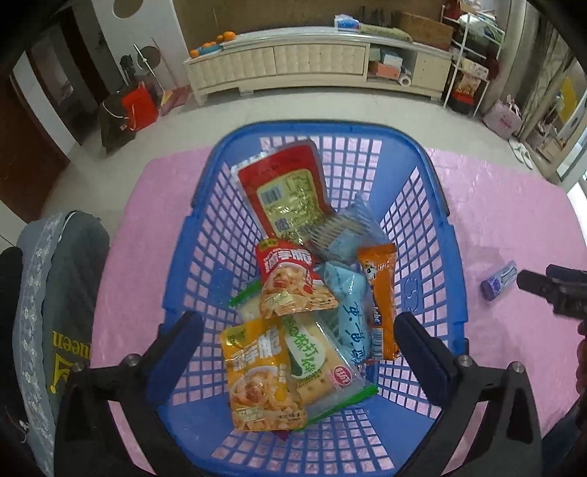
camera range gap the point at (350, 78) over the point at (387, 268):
90.4 centimeters
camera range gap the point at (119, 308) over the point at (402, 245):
5.2 centimeters
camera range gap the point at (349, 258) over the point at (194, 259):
7.3 centimeters
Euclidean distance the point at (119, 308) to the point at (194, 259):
22.4 centimeters
